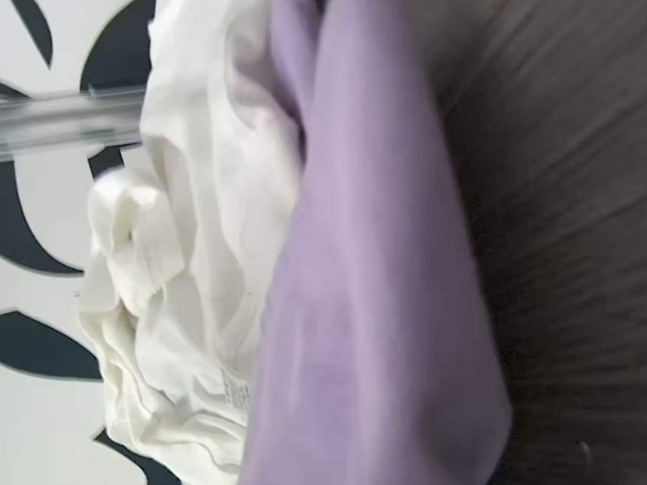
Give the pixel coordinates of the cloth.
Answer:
(366, 328)

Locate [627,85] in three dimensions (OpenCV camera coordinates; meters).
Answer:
(0.043, -0.021, 0.068)

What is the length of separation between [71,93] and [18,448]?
30.1 cm

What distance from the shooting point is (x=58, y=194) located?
0.547 meters

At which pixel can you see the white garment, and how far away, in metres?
[179, 251], 0.232 metres

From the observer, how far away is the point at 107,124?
0.553 m

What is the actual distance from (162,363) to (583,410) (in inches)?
7.79

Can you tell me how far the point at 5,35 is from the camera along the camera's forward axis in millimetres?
460

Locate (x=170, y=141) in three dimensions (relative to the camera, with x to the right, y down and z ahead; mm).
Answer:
(-58, -36, 225)

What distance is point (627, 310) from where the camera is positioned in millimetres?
74

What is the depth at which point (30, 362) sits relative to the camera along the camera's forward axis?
0.503 meters

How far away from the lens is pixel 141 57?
513 millimetres

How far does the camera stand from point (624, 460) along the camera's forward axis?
0.080 m

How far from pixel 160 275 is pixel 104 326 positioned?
7.2 cm

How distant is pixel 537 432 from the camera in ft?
0.347
